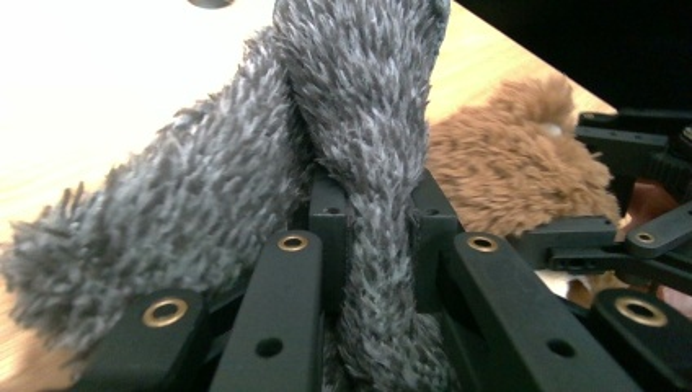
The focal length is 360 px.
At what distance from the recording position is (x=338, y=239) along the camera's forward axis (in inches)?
3.16

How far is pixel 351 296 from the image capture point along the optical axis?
8.2 cm

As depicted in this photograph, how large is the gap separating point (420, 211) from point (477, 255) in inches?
0.65

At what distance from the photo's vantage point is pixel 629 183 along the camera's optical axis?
0.183 metres

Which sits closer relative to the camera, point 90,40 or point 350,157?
point 350,157

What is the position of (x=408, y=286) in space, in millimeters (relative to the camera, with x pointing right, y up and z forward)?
(14, -21, 82)

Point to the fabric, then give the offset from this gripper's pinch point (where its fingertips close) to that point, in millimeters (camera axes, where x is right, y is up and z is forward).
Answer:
(359, 98), offset (-1, 19, -21)

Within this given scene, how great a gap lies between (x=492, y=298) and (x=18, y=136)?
297mm

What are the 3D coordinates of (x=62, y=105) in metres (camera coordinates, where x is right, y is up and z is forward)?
(-0.200, 0.064, 0.248)

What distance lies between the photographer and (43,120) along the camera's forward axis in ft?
0.782

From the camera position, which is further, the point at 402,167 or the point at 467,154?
the point at 467,154

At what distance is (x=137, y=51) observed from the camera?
0.289 m

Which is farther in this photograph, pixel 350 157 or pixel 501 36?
pixel 501 36

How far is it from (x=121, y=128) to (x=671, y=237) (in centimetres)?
30.7

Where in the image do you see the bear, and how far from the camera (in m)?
(506, 172), 0.156 m

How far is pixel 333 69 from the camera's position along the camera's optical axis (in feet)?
0.286

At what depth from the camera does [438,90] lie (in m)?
0.338

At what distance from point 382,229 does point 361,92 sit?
0.111ft

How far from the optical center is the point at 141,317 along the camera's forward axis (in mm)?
58
